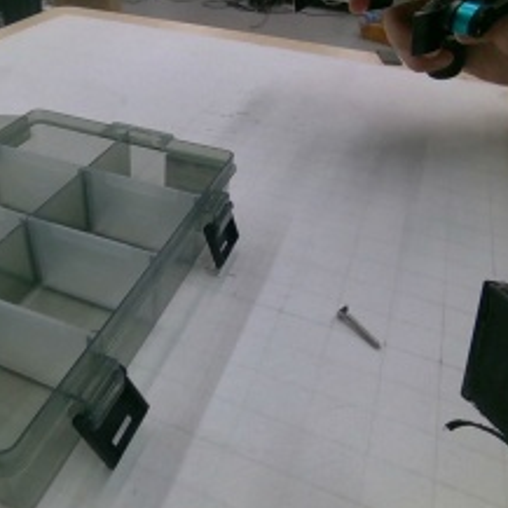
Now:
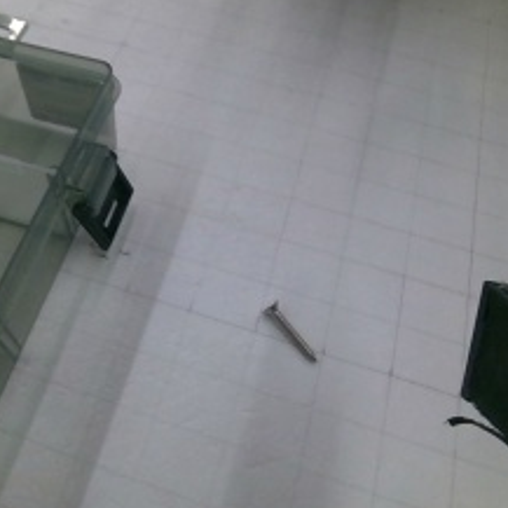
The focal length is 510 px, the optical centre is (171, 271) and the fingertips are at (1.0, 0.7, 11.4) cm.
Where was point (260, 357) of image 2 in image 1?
[336, 342]
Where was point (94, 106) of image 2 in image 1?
[218, 175]
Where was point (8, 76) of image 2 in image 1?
[158, 164]
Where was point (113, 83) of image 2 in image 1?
[231, 166]
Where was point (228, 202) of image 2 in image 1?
[305, 253]
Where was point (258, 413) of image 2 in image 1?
[336, 375]
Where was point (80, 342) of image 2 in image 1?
[200, 322]
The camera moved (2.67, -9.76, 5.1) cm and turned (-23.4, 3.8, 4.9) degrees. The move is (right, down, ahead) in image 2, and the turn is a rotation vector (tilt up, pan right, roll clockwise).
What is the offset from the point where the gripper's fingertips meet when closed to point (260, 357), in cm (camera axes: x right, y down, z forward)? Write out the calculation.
Same point in image 1: (336, 342)
Lens distortion: small
With the camera's turn undone = (336, 342) rotated by (23.4, -3.8, -4.9) degrees = (300, 117)
Shift in y = 117 - 357 = -240 px
Pixels from centre = 117 - 271 = -154 px
Depth = (focal length · move down - pixels from centre · move ahead) / shift = (510 · (-9.76) - (-154) · 5.1) / (-240) = (-4977.6 - (-785.4)) / (-240) = -4192.2 / (-240) = 17.5 cm
Right of the camera = (x - centre x) · depth / focal length = (260 - 171) · 17.5 / 510 = 3.1 cm
Down from the camera = (y - centre y) · depth / focal length = (357 - 271) · 17.5 / 510 = 3.0 cm
Offset = (right, down, depth) - fingertips = (3.1, 3.0, 17.5) - (1.0, 0.7, 11.4) = (2.1, 2.3, 6.1) cm
Would the fingertips close on that exact spot? no
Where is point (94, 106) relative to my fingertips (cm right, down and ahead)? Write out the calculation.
Same point in image 1: (218, 175)
Lens distortion: small
With the camera's turn undone = (218, 175) rotated by (23.4, -3.8, -4.9) degrees = (169, -76)
Shift in y = -76 - 106 = -182 px
Pixels from centre = -76 - 271 = -347 px
Depth = (focal length · move down - pixels from centre · move ahead) / shift = (510 · (-9.76) - (-347) · 5.1) / (-182) = (-4977.6 - (-1769.7)) / (-182) = -3207.9 / (-182) = 17.6 cm
Right of the camera = (x - centre x) · depth / focal length = (94 - 171) · 17.6 / 510 = -2.7 cm
Down from the camera = (y - centre y) · depth / focal length = (106 - 271) · 17.6 / 510 = -5.7 cm
Offset = (right, down, depth) - fingertips = (-2.7, -5.7, 17.6) - (1.0, 0.7, 11.4) = (-3.7, -6.4, 6.2) cm
Would the fingertips close on that exact spot? no
